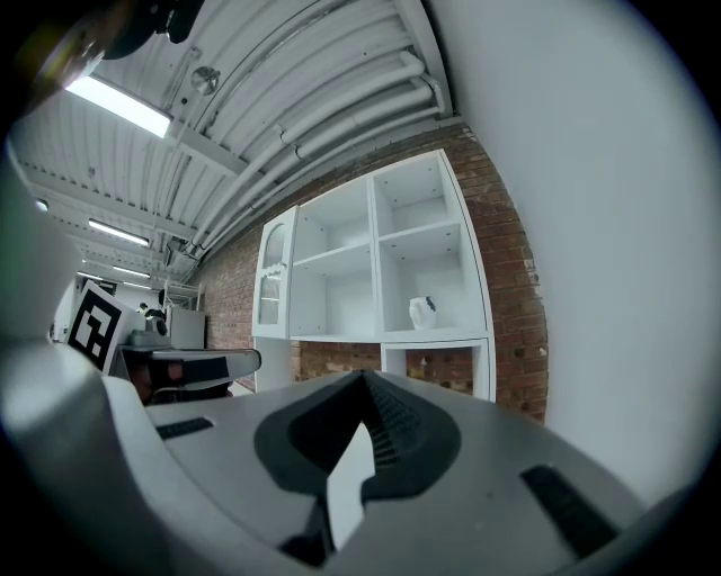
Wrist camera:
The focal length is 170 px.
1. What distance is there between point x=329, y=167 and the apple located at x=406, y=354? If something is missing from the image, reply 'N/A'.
N/A
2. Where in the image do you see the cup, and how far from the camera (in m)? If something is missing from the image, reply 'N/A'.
x=423, y=312, 0.470 m
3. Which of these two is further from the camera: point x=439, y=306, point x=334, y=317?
Point x=334, y=317
